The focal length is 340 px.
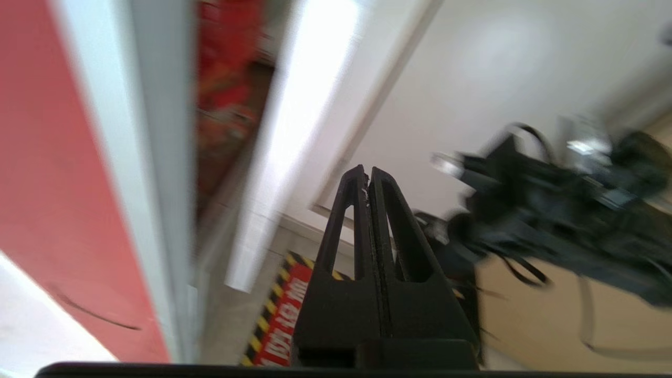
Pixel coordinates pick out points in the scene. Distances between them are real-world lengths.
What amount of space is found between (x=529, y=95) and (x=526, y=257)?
499mm

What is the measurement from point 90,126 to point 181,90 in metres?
0.036

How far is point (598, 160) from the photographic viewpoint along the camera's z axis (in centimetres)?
29.7

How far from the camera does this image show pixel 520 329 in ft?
4.519

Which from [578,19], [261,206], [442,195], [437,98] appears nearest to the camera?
[261,206]

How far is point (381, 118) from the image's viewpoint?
91.1 cm

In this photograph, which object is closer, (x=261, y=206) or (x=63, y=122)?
(x=63, y=122)

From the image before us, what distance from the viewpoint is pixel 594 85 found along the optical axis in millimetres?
720

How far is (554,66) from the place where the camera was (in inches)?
28.01

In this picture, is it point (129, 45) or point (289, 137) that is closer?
point (129, 45)

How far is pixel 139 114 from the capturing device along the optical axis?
0.392ft

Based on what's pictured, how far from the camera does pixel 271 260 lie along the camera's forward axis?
1500 mm

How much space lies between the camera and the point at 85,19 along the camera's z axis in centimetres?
9.6

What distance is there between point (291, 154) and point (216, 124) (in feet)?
1.000

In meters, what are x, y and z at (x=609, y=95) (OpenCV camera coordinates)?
(0.590, -0.211, 0.729)

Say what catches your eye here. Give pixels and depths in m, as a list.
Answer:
- red floor sign (281, 315): 1.397 m

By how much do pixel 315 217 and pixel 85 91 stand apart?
4.267 ft

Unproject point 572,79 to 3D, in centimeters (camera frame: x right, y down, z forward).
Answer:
(50.4, -24.2, 72.1)
